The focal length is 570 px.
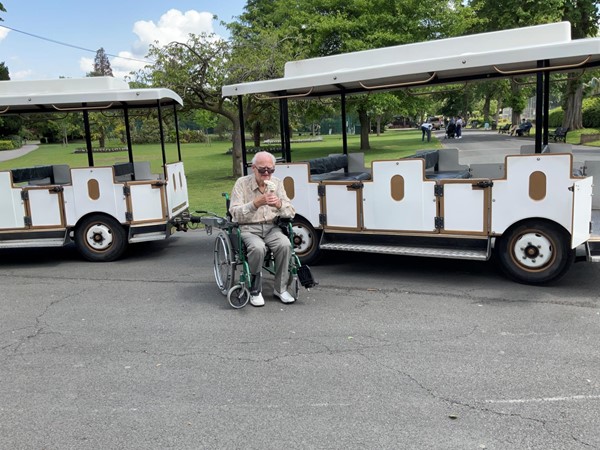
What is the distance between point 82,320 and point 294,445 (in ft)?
10.5

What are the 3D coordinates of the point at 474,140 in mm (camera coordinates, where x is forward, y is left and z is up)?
(32344, -9835, 4762)

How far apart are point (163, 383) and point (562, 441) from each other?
8.64 feet

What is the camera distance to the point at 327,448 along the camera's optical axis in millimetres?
3229

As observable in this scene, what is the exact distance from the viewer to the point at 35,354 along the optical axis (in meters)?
4.79

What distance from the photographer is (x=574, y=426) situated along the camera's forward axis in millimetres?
3377

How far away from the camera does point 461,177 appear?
7031 millimetres

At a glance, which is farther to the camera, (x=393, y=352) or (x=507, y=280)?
(x=507, y=280)

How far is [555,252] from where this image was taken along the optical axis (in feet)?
19.5

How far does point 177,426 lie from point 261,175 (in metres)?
3.02

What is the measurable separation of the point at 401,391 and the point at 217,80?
14013 millimetres

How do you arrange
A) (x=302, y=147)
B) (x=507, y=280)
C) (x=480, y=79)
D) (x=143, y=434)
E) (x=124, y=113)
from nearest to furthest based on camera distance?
(x=143, y=434) < (x=507, y=280) < (x=480, y=79) < (x=124, y=113) < (x=302, y=147)

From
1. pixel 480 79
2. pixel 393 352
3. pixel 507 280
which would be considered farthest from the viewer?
pixel 480 79

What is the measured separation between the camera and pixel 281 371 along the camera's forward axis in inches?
169

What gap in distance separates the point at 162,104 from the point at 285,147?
251cm

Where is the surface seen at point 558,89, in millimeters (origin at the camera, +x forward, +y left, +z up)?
(36281, -16343, 8567)

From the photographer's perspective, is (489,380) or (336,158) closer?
(489,380)

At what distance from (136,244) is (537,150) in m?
6.29

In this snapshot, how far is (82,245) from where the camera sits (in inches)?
324

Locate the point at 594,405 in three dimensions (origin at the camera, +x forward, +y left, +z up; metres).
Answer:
(3.61, -1.85, -1.14)

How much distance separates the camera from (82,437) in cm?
343

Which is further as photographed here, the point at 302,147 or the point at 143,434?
the point at 302,147

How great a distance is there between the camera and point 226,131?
63.7m
